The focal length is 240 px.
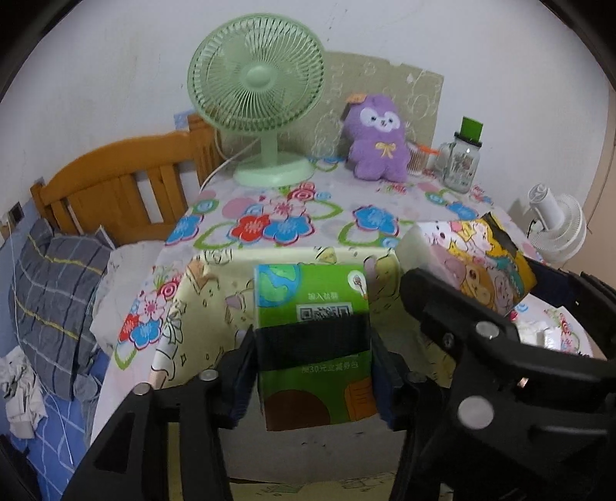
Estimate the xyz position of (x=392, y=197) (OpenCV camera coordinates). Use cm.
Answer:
(15.6, -13.6, 41.6)

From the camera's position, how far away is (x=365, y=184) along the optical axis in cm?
44.9

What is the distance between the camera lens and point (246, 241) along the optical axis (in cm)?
31.3

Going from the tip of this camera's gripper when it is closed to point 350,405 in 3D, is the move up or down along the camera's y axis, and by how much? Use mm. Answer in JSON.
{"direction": "down", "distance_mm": 24}

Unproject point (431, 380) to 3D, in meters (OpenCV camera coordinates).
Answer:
(0.043, 0.040, 0.070)

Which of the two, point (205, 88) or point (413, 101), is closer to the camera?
point (205, 88)

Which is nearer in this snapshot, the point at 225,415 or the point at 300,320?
the point at 225,415

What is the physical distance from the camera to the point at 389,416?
6.6 cm

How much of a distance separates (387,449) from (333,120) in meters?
0.62

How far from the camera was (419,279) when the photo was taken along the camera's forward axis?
81 mm

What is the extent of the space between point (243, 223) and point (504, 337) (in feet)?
1.14

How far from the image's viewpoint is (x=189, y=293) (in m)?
0.13

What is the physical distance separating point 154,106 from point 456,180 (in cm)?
78.1

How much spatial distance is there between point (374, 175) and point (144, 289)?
1.495ft

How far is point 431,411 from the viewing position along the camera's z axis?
5.6 cm

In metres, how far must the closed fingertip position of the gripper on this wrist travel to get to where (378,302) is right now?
0.07

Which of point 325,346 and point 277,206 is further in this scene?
point 277,206

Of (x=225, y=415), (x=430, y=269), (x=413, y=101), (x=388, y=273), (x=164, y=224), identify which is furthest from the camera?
(x=164, y=224)

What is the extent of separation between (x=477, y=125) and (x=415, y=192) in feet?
0.78

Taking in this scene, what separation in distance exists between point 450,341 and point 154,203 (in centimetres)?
78.7

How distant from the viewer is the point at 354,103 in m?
0.43

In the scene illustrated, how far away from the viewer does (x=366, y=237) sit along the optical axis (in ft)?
1.06

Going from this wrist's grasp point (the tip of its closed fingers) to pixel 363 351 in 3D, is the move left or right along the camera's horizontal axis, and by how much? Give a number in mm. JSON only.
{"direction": "right", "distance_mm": 23}

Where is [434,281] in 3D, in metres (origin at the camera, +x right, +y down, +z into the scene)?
(0.044, 0.004, 0.076)

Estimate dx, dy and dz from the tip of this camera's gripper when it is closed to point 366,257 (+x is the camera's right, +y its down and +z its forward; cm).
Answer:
(3.7, -4.2, 2.3)

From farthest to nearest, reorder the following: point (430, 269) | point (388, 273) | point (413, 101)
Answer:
point (413, 101) > point (388, 273) > point (430, 269)

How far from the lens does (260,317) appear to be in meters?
0.10
